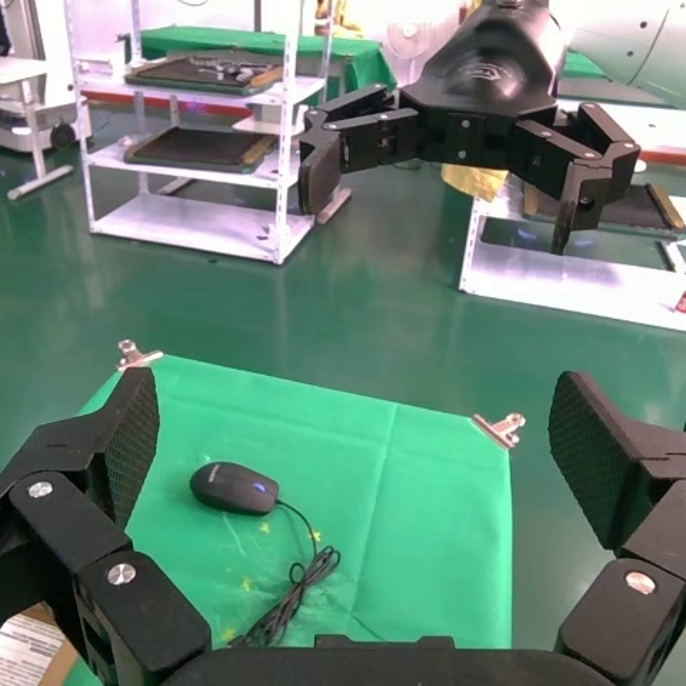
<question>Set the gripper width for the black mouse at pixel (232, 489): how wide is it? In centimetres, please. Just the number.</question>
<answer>5.2</answer>
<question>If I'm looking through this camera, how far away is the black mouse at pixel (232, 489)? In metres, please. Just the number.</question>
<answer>0.722</answer>
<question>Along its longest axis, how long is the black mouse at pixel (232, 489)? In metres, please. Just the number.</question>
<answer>0.103</answer>
